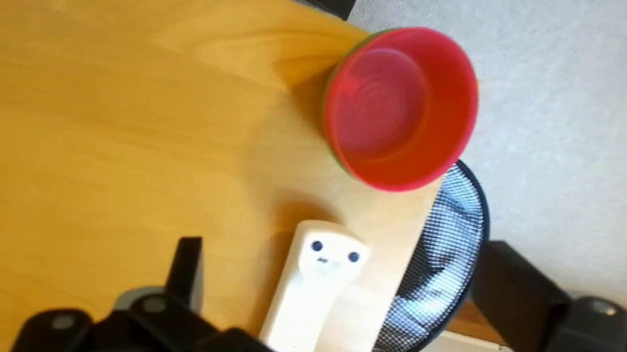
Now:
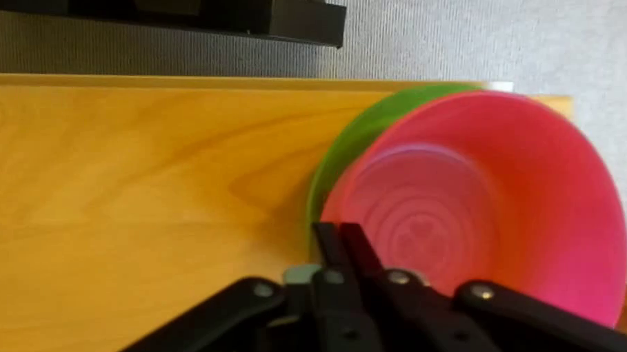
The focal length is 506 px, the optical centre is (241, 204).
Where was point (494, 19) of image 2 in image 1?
[472, 43]
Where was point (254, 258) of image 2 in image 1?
[275, 112]
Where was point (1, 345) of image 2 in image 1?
[106, 112]
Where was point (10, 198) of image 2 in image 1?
[143, 22]
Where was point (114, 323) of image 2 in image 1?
[177, 123]
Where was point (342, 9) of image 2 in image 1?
out of view
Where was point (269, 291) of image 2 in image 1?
on the gripper
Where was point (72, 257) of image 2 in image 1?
[167, 73]
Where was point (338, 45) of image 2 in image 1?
[344, 17]
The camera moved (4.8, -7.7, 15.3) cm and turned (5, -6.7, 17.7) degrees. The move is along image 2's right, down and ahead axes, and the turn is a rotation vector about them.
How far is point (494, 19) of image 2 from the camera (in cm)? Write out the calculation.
Match in image 1: (472, 43)
Lens distortion: small
Corrected for the turn = (472, 43) rotated by (-5, 6.7, -17.7) degrees = (482, 10)
Parallax in x = 482 - 494 = -12 px
Pixels from centre = 482 - 241 = 241 px
Depth = (focal length * move right - pixels from centre * move ahead) / parallax = (506 * 4.8 - 241 * 15.3) / (-12) = (2428.8 - 3687.3) / (-12) = -1258.5 / (-12) = 104.9 cm
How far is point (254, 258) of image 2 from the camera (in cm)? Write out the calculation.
Match in image 1: (275, 112)
Lens distortion: small
Corrected for the turn = (275, 112) rotated by (-5, 6.7, -17.7) degrees = (310, 141)
Parallax in y = 141 - 258 = -117 px
Pixels from centre = 141 - 204 = -63 px
Depth = (focal length * move down - pixels from centre * move ahead) / parallax = (506 * (-7.7) - (-63) * 15.3) / (-117) = (-3896.2 - (-963.9)) / (-117) = -2932.3 / (-117) = 25.1 cm
